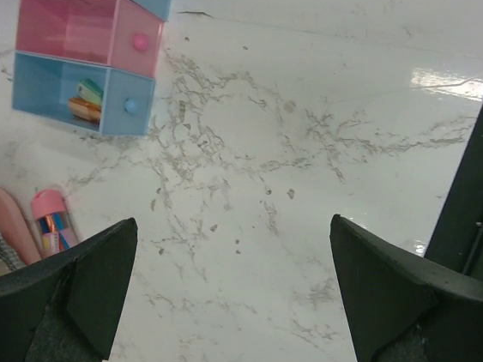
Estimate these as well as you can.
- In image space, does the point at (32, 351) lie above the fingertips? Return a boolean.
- False.
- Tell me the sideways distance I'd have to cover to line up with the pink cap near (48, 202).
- Left: 26.4 cm.
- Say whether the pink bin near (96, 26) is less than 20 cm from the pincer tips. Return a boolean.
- False
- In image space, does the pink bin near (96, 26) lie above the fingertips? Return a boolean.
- True.
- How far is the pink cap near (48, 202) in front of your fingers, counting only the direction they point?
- About 20.0 cm.
